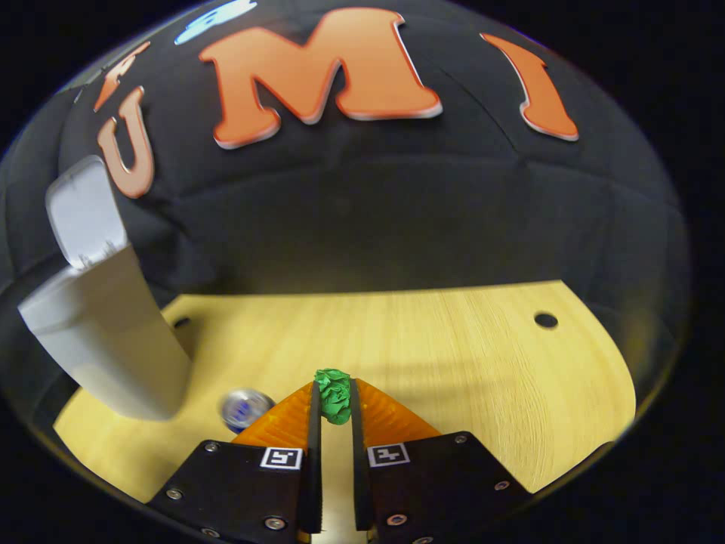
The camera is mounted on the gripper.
[request] From where this photo was taken, how far away is the point at (525, 210) (millimeters)? Digits only.
[reply] 394
[request] What depth does the camera see the point at (334, 167) at (millimeters)? Digits only.
[reply] 373
[request] Is the point at (491, 234) further away from the camera than the point at (189, 312)?
[reply] Nope.
